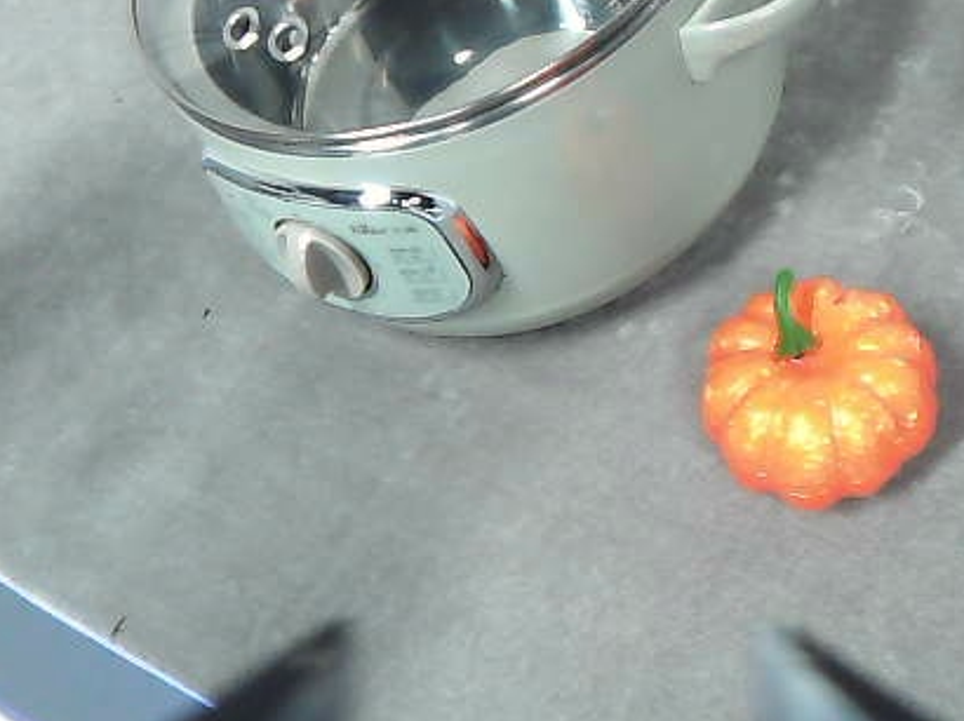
[request] Report the horizontal and vertical correction that brings the gripper in line with the pot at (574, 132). Answer in meters. Format: JSON Positive means left and down.
[reply] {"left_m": -0.006, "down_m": -0.040}
[request] Which way should you move, and how far in each direction, so you point directly at the lid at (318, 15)? Answer in meters. Format: JSON Use signs: + is left and down.
[reply] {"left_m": 0.112, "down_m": -0.078}
[request] Give me the fingertip distance to the green stem. Answer in meters. Format: JSON
[reply] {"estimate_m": 0.252}
[request] I need the approach-axis distance from the fingertips to the lid. Answer in meters. Format: JSON
[reply] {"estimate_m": 0.424}
[request] Compute the depth of the pot in camera coordinates. Answer in meters. Format: JSON
[reply] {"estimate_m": 0.355}
